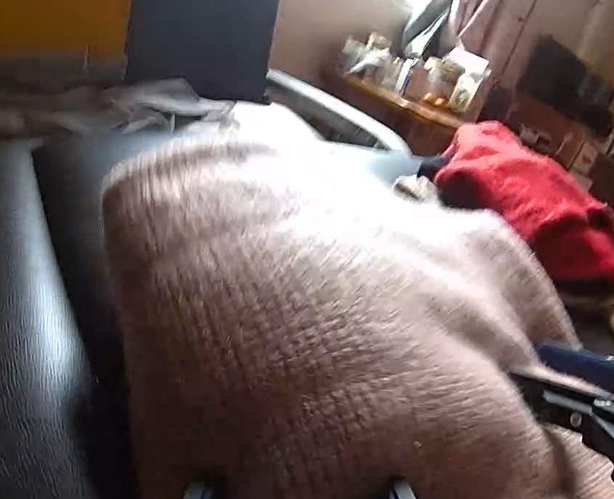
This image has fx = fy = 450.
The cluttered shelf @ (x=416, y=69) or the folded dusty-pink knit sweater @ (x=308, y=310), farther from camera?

The cluttered shelf

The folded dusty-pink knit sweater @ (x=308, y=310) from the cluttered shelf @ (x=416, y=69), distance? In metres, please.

1.374 m

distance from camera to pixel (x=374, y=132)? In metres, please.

0.866 m

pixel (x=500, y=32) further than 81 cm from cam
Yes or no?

Yes

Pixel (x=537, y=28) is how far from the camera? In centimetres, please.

185.2 cm

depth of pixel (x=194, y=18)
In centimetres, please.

88.6 cm

